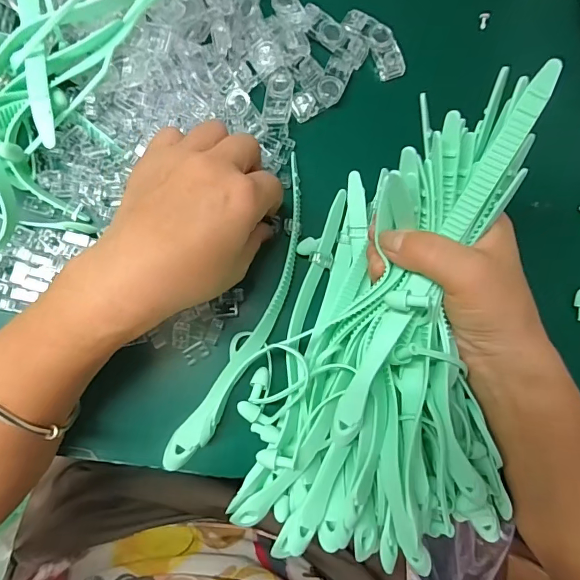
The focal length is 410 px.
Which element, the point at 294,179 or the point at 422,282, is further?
the point at 294,179

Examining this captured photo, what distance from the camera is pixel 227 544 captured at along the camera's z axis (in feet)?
1.15

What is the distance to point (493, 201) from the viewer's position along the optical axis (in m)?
0.22

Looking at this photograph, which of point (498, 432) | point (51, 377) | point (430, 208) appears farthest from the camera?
point (498, 432)

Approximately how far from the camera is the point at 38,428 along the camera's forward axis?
0.20m

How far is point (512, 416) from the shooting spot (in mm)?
246

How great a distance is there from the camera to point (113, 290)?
7.49 inches

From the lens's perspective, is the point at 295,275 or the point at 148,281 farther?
the point at 295,275

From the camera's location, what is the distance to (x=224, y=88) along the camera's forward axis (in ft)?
0.95

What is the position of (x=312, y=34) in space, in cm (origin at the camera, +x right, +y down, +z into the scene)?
(1.7, -18.9, 30.6)

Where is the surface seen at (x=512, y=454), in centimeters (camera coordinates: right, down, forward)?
(13.7, 10.2, 25.5)

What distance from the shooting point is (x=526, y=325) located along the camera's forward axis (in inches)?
8.72

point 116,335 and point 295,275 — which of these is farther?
point 295,275

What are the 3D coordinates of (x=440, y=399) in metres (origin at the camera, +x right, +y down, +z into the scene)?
(0.083, 0.061, 0.229)

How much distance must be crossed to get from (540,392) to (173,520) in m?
0.32

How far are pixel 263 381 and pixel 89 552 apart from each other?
247 millimetres

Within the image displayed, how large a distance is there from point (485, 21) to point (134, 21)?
26.8 cm

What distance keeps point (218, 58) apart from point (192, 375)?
0.707ft

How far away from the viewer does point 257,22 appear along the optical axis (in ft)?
0.96

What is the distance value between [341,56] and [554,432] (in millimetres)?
290

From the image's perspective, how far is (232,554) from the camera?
1.110 feet

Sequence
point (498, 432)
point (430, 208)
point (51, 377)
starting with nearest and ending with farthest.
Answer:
1. point (51, 377)
2. point (430, 208)
3. point (498, 432)

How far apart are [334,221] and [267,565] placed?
0.936 ft
